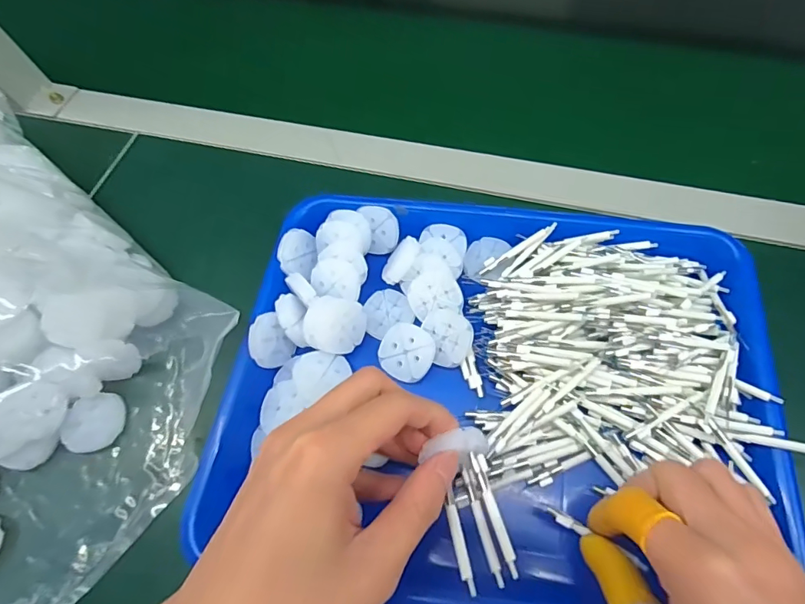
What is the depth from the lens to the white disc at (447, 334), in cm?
31.3
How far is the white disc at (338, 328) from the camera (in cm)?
30.6
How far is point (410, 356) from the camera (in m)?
0.302
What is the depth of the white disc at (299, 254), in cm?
33.4
